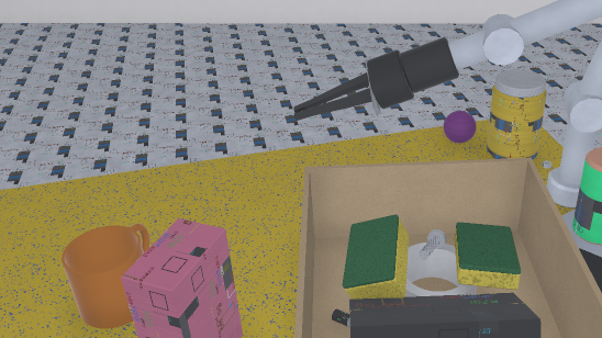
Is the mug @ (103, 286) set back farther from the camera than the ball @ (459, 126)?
no
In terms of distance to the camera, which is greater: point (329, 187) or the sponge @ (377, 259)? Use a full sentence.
Out of point (329, 187) and the sponge @ (377, 259), the one further from the camera is point (329, 187).
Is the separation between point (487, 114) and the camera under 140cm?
no
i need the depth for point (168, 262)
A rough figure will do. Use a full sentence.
The camera sees point (168, 262) at a depth of 63cm.
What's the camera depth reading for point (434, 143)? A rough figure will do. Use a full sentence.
The depth of point (434, 143) is 109cm.
